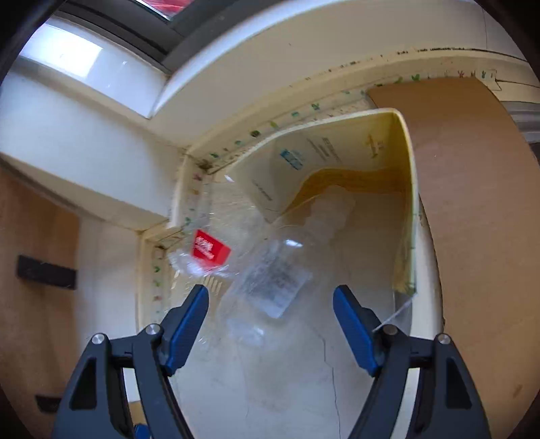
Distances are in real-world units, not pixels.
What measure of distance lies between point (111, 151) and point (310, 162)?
210mm

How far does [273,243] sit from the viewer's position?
0.188m

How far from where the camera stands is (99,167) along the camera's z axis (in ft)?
0.504

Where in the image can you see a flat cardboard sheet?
[473,203]

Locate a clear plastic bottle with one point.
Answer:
[270, 280]

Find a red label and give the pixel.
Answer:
(210, 252)

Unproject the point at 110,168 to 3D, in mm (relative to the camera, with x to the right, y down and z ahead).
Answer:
(-172, -69, 166)

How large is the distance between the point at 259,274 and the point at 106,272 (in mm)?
212

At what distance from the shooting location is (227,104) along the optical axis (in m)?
0.193

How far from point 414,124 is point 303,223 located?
13.7 cm

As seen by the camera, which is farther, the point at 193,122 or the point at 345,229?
the point at 193,122

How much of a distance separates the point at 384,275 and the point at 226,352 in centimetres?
16.8

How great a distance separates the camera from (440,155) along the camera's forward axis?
0.371 ft

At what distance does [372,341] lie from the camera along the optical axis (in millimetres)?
67

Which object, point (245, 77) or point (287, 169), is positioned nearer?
point (287, 169)

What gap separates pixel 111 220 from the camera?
8.57 inches

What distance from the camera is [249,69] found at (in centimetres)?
15.4

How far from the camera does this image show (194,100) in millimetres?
181

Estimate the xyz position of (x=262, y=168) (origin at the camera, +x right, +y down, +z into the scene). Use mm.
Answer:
(-5, -40, 128)

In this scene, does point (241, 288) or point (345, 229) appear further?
point (241, 288)
